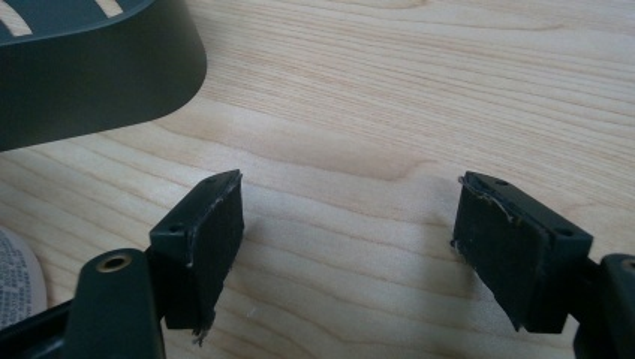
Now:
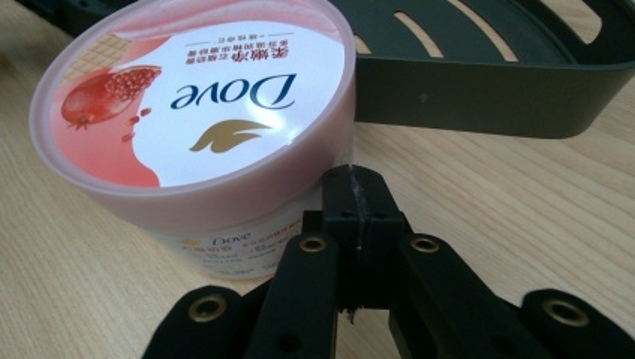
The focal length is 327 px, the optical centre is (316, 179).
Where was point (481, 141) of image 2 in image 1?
[52, 145]
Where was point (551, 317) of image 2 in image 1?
on the gripper
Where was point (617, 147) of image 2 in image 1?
[215, 108]
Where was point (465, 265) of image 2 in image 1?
on the gripper
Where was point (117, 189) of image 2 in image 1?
out of view
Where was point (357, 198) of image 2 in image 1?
on the gripper
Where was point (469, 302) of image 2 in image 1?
on the gripper
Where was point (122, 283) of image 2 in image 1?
out of view
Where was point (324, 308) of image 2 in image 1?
on the gripper
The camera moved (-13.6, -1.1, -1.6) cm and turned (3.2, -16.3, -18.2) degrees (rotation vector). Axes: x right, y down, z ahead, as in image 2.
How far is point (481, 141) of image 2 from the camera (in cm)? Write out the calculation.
Same point in image 1: (52, 145)
Lens distortion: small
With the camera's turn undone = (52, 145) rotated by (-3.2, 16.3, 18.2) degrees = (196, 112)
Shift in x = 196 - 481 = -285 px
Pixels from centre = 196 - 316 = -120 px
Depth = (focal length · move right - pixels from centre · move ahead) / shift = (327 · (-13.6) - (-120) · (-1.6)) / (-285) = (-4447.2 - 192) / (-285) = -4639.2 / (-285) = 16.3 cm
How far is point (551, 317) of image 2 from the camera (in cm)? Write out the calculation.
Same point in image 1: it moves with the camera, so can't triangulate
Depth by eye ≈ 5.4 cm
